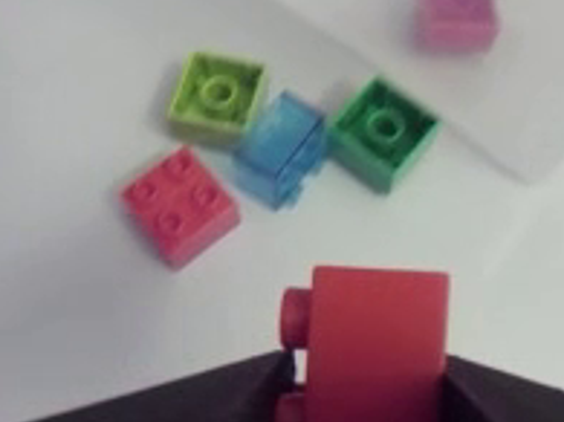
Distance of the spot at pixel (342, 319) from the lens?
A: 6.3 centimeters
B: 9.4 centimeters
C: 21.0 centimeters
D: 14.1 centimeters
B

How far does the spot at pixel (44, 299) lie from the point of view of this shot?
A: 24.1 centimeters
B: 50.3 centimeters
A

Please give distance of the spot at pixel (527, 273) from the spot at pixel (553, 293). Answer in centimeters.
1.3 centimeters

Estimate the true distance between the spot at pixel (342, 319) and the spot at pixel (305, 264).
A: 43.0 centimeters
B: 15.0 centimeters
C: 8.9 centimeters
D: 25.4 centimeters
B

